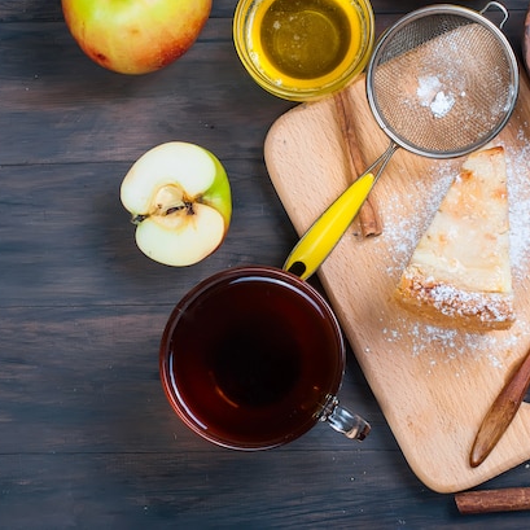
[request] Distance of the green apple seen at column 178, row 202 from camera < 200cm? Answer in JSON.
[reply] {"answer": true}
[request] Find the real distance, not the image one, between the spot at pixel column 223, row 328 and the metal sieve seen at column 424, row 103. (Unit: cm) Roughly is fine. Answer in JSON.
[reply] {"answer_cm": 18}
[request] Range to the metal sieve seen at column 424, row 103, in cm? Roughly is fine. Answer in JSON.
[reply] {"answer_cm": 71}
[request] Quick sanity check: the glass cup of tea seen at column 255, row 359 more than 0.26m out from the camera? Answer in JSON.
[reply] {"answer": true}
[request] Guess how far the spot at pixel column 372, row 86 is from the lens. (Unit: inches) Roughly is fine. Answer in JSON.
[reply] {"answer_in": 28}
